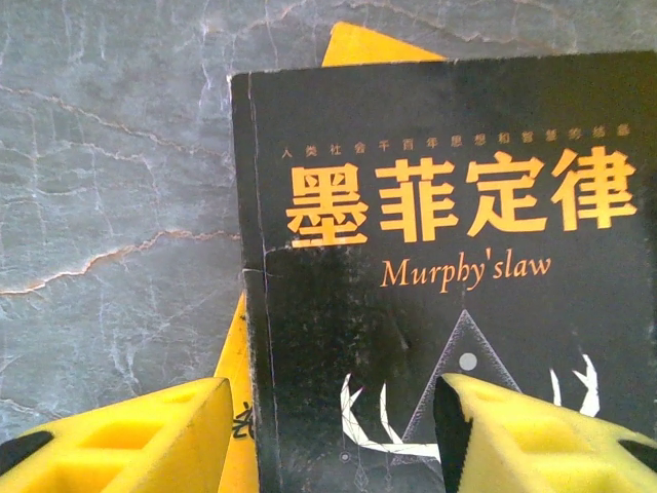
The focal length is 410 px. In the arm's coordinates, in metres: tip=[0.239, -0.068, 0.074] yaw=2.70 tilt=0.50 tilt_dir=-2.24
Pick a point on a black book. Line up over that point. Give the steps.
Black book: pixel (441, 309)
Where the gripper would land: (317, 362)
Offset right in the picture ≈ 0.039 m
Offset up in the picture ≈ 0.015 m
Picture right, in the arm's axes = (cos(yaw), sin(yaw)) = (cos(2.70), sin(2.70)) = (-0.904, 0.427)
Picture up, in the arm's axes = (-sin(yaw), cos(yaw)) = (-0.427, -0.904)
Move = offset right × picture right + offset up × picture up = 0.039 × (-0.904, 0.427) + 0.015 × (-0.427, -0.904) = (-0.042, 0.003) m
Goal = tip + move = (0.239, -0.068) + (-0.042, 0.003) = (0.197, -0.065) m
Distance to move = √((-0.042)² + 0.003²) = 0.042 m
Already lined up (within 0.02 m)? 0.042 ≥ 0.02, so no
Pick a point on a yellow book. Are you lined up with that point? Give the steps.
Yellow book: pixel (375, 46)
Where the gripper would land: (317, 362)
Offset right in the picture ≈ 0.025 m
Offset up in the picture ≈ 0.113 m
Picture right, in the arm's axes = (cos(yaw), sin(yaw)) = (cos(2.70), sin(2.70)) = (-0.904, 0.427)
Picture up, in the arm's axes = (-sin(yaw), cos(yaw)) = (-0.427, -0.904)
Move = offset right × picture right + offset up × picture up = 0.025 × (-0.904, 0.427) + 0.113 × (-0.427, -0.904) = (-0.071, -0.091) m
Goal = tip + move = (0.239, -0.068) + (-0.071, -0.091) = (0.168, -0.159) m
Distance to move = √((-0.071)² + (-0.091)²) = 0.115 m
Lined up (within 0.02 m)? 0.115 ≥ 0.02, so no
